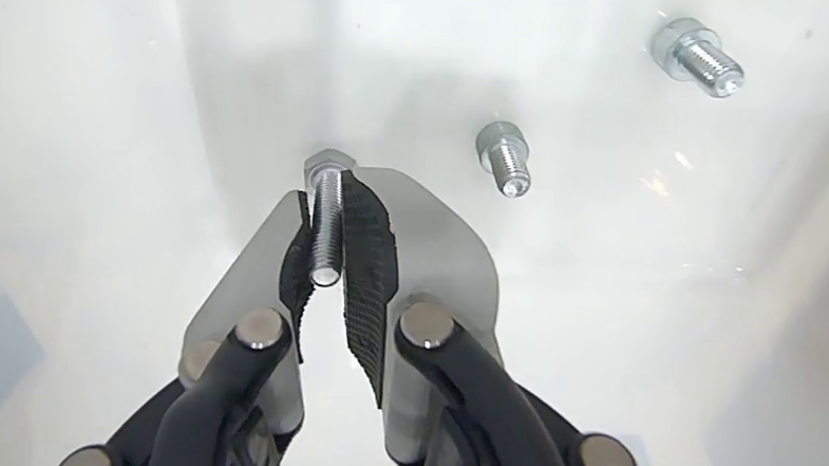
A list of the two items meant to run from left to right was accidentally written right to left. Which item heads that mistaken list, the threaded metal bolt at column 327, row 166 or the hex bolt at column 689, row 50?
The hex bolt

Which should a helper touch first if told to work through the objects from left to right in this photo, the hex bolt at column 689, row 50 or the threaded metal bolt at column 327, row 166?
The threaded metal bolt

